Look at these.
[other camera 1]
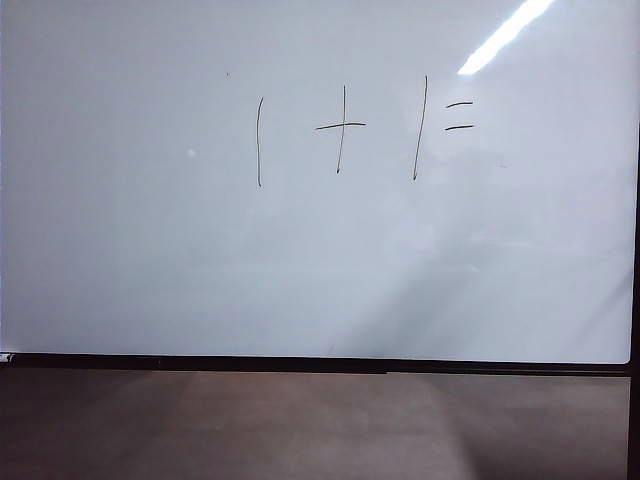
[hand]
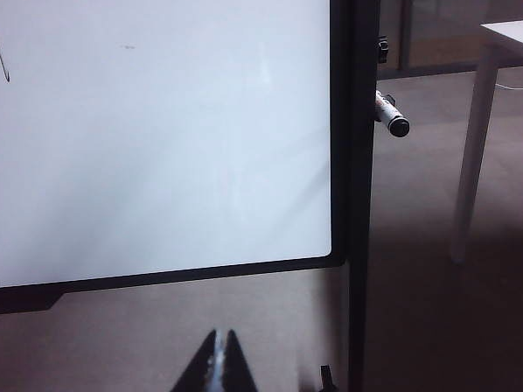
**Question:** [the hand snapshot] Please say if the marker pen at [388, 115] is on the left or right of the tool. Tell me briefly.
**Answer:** The marker pen at [388, 115]? right.

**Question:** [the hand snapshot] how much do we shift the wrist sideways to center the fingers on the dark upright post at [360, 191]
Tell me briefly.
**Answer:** About 103 mm to the right.

